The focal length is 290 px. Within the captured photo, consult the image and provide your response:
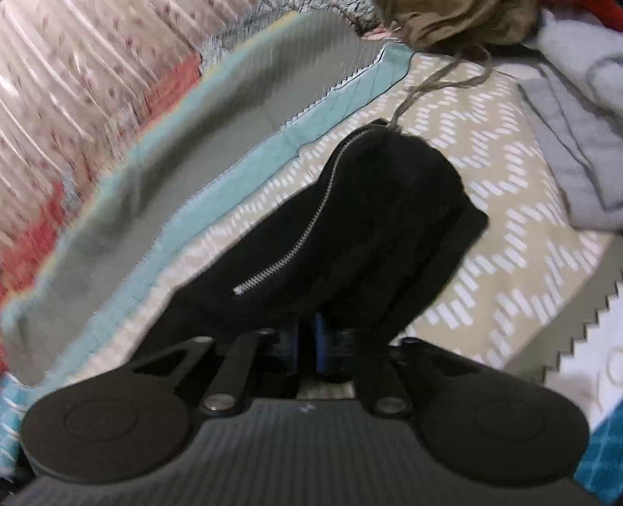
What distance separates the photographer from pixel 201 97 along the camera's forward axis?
1.388 feet

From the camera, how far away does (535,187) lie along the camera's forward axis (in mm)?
117

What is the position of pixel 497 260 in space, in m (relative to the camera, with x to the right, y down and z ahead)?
(0.088, 0.005, 0.115)

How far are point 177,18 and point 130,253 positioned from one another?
91.7cm

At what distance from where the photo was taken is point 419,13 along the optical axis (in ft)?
0.650

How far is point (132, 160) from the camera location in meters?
0.466

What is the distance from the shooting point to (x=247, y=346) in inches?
3.28

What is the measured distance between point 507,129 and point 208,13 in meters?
1.129

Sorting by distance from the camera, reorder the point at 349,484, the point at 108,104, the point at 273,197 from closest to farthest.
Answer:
the point at 349,484, the point at 273,197, the point at 108,104

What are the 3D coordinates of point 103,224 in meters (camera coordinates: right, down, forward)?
(-0.419, -0.053, 0.484)

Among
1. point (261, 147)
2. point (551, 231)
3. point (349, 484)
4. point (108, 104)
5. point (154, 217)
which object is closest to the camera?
point (349, 484)

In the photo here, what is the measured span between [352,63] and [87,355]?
0.637 meters

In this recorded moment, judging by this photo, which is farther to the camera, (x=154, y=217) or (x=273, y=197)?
(x=154, y=217)

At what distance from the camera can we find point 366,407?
5.6cm

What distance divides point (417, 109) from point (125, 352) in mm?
419

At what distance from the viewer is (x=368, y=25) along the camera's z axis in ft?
1.181

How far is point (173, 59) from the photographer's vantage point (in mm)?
837

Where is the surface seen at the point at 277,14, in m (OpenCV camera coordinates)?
(-0.074, -0.553, 0.512)

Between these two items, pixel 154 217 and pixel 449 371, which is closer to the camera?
pixel 449 371

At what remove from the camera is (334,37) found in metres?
0.372

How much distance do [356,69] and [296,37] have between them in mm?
152

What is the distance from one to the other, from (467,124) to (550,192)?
7.9cm
